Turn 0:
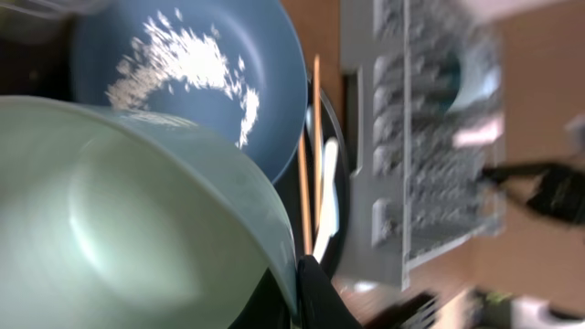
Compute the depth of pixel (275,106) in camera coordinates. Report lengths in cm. 31.9
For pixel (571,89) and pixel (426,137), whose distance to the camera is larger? pixel (571,89)
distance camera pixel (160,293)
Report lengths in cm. 12.6
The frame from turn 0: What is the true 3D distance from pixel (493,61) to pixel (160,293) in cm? 84.3
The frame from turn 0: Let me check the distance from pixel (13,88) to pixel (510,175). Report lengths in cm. 46.4
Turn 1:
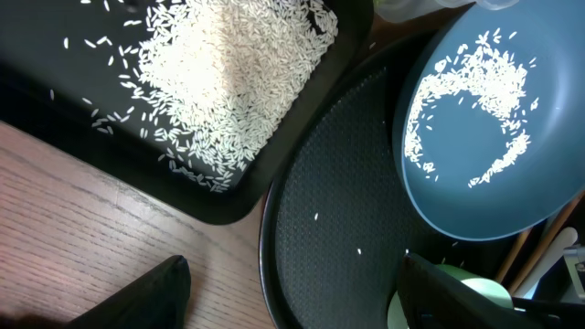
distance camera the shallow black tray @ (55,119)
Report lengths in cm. 19.3
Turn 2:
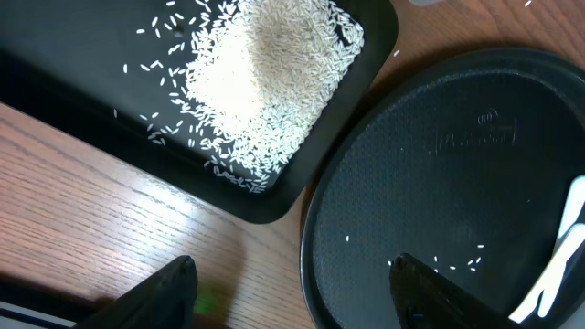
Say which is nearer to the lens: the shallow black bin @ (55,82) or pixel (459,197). shallow black bin @ (55,82)
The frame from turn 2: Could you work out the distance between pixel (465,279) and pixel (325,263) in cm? 16.6
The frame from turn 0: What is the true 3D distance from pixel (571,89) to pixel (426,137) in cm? 48.2
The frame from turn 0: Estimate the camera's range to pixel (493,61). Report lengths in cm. 70.4
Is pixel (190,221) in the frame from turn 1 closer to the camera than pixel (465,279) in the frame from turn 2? yep
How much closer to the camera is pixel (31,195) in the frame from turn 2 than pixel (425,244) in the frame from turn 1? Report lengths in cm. 5.8
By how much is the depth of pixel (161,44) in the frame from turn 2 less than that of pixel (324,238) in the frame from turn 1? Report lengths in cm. 4.4
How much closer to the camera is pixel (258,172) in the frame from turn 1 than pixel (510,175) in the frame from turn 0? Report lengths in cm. 11.5
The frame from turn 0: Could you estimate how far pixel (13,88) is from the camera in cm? 19.1
